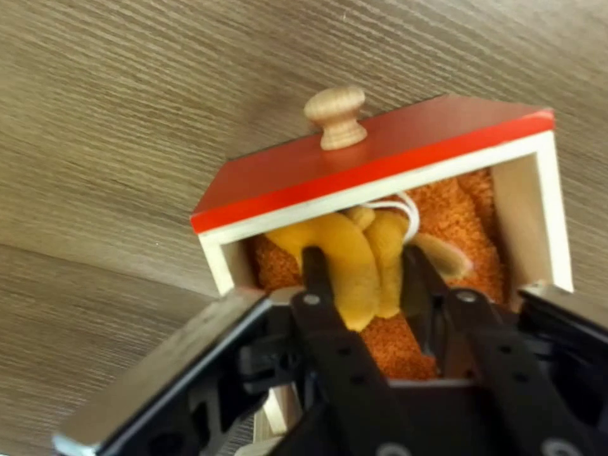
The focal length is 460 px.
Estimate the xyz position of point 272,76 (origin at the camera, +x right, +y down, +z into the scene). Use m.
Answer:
(-0.015, -0.071, 0.217)

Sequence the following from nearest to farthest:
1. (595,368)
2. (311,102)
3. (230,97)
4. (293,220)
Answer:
(595,368)
(293,220)
(311,102)
(230,97)

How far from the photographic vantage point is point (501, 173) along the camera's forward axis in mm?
181

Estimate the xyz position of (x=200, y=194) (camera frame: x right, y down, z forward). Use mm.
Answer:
(-54, -17, 239)

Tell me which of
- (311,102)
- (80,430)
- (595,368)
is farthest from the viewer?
(311,102)

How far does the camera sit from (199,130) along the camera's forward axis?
22.6 cm

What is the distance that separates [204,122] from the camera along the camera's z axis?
0.22 m

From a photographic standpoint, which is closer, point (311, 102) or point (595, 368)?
point (595, 368)

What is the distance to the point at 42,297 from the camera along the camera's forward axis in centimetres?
25.8

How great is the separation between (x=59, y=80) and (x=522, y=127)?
19.7cm

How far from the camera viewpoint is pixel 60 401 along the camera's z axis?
28.6 cm

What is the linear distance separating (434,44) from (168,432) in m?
0.20

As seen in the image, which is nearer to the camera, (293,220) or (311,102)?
(293,220)

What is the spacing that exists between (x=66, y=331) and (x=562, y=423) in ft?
0.86

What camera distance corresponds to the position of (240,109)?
222 millimetres

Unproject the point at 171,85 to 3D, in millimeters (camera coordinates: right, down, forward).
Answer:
(-62, -67, 217)

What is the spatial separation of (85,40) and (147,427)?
0.19m

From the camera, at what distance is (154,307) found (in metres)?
0.26

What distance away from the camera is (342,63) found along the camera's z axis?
0.22 m

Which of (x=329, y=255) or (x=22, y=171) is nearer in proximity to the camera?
(x=329, y=255)

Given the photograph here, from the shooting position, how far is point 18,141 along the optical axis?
0.735ft

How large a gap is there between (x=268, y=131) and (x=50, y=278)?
5.76 inches

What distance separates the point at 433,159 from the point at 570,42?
12.7cm
